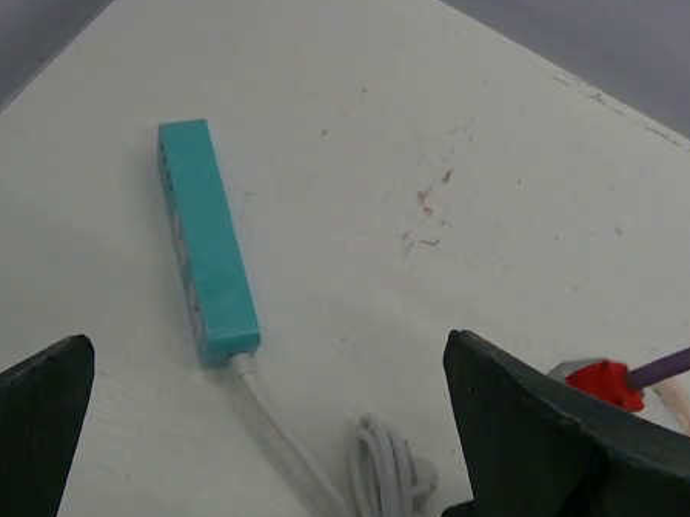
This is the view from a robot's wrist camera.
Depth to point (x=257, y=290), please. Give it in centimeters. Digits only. 40.3
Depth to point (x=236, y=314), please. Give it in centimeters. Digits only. 33.9
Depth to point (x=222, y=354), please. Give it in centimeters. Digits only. 35.2
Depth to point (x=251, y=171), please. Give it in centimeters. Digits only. 44.1
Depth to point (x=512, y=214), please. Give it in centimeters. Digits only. 50.2
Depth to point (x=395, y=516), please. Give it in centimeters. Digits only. 36.0
